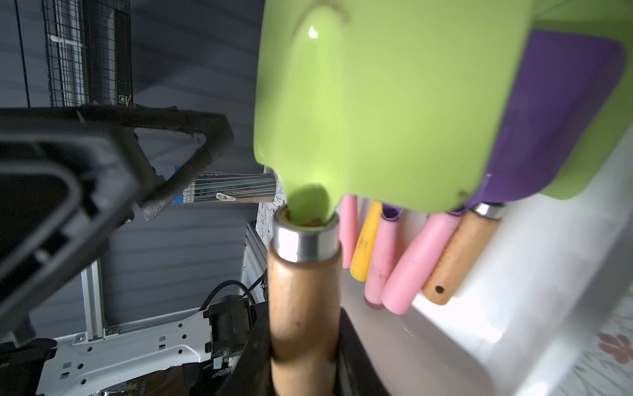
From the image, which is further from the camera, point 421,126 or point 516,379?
point 516,379

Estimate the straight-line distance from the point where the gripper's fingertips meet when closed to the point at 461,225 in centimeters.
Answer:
12.0

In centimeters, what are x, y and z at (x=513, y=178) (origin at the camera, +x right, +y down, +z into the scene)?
(11.3, -0.8, 12.1)

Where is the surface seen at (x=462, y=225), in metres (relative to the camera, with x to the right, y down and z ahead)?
(0.104, 0.019, 0.148)

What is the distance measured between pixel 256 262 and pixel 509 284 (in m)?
0.56

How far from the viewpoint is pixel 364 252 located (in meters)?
0.23

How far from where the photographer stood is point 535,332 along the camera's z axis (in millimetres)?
140

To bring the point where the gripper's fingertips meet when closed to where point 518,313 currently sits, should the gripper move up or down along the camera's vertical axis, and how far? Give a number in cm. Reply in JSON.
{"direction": "down", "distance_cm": 2.2}

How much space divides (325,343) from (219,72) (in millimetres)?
597

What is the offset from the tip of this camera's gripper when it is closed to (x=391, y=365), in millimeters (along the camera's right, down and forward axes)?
(71, 82, 90)

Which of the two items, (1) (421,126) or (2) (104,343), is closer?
(1) (421,126)

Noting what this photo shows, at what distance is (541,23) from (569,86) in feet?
0.14

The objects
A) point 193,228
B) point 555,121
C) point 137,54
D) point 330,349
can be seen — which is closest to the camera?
point 330,349

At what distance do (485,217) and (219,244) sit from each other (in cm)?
66.5

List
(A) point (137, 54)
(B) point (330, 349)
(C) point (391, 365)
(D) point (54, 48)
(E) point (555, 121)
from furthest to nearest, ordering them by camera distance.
(A) point (137, 54)
(D) point (54, 48)
(C) point (391, 365)
(E) point (555, 121)
(B) point (330, 349)

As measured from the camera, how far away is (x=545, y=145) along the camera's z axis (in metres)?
0.11

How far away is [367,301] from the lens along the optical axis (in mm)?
233

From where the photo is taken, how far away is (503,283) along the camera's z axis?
6.04 inches

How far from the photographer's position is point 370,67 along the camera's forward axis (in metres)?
0.04

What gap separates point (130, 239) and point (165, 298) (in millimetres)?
204

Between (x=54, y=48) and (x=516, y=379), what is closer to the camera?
(x=516, y=379)

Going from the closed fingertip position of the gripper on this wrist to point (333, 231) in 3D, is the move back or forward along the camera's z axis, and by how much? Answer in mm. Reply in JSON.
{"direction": "back", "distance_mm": 39}

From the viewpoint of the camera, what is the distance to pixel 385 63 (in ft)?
0.14

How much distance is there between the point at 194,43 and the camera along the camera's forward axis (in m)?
0.49

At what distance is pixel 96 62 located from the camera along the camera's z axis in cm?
38.4

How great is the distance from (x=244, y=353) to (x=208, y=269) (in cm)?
69.7

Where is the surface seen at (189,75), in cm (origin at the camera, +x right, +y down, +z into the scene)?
(-26.4, -25.1, 50.3)
